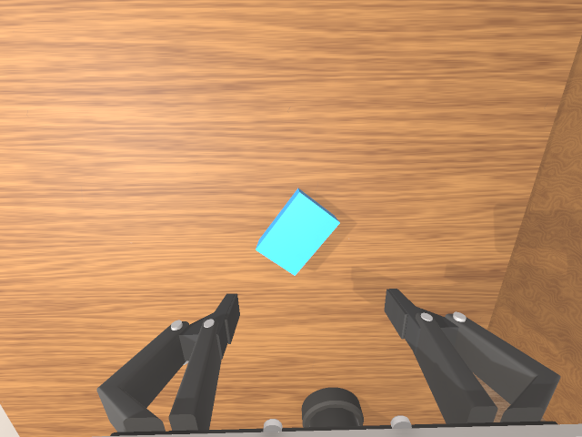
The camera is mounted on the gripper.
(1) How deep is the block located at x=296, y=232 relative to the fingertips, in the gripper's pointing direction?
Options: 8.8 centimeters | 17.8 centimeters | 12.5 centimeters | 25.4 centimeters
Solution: 8.8 centimeters
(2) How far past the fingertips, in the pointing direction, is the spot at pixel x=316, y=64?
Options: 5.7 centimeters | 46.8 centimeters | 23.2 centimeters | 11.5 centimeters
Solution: 11.5 centimeters
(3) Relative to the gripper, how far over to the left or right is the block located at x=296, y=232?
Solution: left 0.6 centimeters
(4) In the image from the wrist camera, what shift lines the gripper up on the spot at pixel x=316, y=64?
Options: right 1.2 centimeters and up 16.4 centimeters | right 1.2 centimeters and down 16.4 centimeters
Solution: right 1.2 centimeters and up 16.4 centimeters
